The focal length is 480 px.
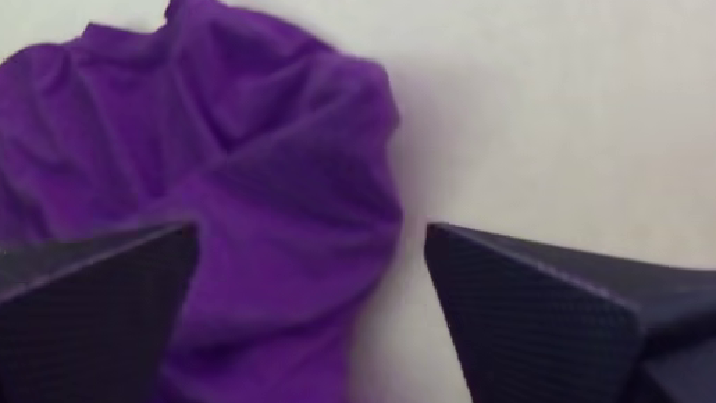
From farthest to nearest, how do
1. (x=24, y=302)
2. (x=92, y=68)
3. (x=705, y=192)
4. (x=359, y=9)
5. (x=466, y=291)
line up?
(x=92, y=68) → (x=359, y=9) → (x=705, y=192) → (x=466, y=291) → (x=24, y=302)

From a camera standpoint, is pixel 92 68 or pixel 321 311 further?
pixel 92 68

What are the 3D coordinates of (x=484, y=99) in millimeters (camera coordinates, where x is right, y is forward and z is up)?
(59, 212, 46)

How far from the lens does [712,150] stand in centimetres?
17.5

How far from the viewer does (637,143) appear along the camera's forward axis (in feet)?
0.62

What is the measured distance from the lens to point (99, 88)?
261mm

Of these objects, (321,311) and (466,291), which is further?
(321,311)

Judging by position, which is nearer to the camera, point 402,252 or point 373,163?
point 373,163

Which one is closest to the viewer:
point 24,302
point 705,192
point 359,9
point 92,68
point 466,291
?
point 24,302

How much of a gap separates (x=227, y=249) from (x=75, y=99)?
18.3cm

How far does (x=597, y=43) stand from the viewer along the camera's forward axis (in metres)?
0.19

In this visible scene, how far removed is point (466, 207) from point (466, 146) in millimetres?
28

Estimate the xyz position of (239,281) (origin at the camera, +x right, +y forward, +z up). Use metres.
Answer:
(-0.045, 0.181, -0.032)

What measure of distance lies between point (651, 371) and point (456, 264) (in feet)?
0.16

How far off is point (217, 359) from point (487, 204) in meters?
0.14

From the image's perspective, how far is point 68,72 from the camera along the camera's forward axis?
273 mm

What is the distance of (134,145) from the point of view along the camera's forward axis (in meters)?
0.26

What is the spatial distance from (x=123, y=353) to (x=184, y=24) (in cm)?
21.2

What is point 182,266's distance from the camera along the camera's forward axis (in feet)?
0.28

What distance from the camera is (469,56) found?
21.4cm

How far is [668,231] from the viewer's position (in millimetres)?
184

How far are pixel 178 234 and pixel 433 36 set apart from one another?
177mm

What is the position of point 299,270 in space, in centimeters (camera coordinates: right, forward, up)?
(-2.3, 18.9, -2.8)
